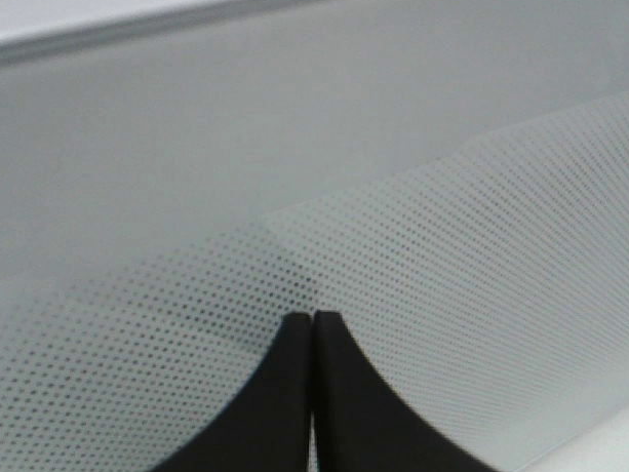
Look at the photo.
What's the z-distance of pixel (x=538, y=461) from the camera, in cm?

27.4 centimetres

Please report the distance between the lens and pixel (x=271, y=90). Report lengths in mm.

128 millimetres

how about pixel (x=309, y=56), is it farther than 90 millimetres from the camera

yes

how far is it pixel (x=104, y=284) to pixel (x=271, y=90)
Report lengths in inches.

2.5 inches

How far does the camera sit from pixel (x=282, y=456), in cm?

6.6 centimetres

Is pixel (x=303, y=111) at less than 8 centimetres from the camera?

no

